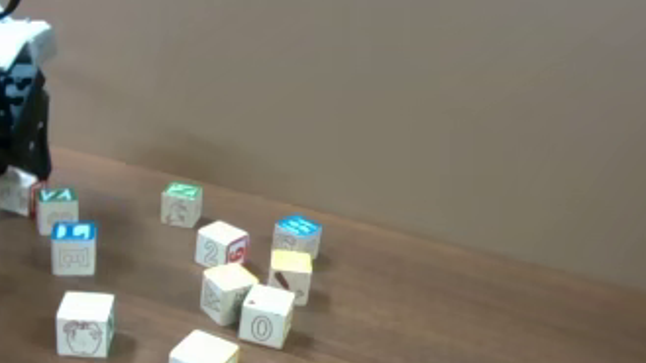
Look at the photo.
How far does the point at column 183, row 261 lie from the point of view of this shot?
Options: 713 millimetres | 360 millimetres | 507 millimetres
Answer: 507 millimetres
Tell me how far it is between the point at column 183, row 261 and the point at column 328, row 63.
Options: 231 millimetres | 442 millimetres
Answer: 231 millimetres
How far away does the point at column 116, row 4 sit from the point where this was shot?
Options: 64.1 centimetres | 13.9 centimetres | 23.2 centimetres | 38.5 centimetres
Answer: 64.1 centimetres
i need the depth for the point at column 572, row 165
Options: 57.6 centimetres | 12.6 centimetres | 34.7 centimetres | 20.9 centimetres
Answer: 57.6 centimetres
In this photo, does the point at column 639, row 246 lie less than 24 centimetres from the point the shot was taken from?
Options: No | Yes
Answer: No
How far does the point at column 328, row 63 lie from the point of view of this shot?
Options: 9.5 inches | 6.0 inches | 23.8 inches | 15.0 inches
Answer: 23.8 inches
